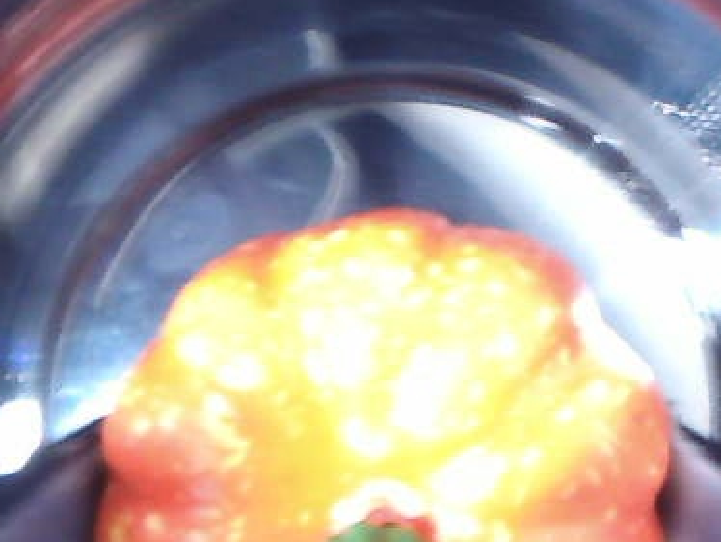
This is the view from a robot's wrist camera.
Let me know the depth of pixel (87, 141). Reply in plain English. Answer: From where the picture was taken, pixel (87, 141) is about 172 millimeters away.
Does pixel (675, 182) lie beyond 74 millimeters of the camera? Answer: Yes
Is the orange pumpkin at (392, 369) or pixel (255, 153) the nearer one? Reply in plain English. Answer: Between the orange pumpkin at (392, 369) and pixel (255, 153), the one that comes first in depth is the orange pumpkin at (392, 369).
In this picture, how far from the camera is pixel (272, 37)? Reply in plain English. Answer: Pixel (272, 37) has a depth from the camera of 175 millimeters.
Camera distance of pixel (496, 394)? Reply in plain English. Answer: Pixel (496, 394) appears at a camera distance of 103 millimeters.
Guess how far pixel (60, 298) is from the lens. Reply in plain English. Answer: The camera depth at pixel (60, 298) is 181 millimeters.
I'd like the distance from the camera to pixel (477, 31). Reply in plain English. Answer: Relative to the camera, pixel (477, 31) sits at a depth of 175 millimeters.
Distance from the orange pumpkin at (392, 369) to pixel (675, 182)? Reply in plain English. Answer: The orange pumpkin at (392, 369) lies at a distance from pixel (675, 182) of about 99 millimeters.
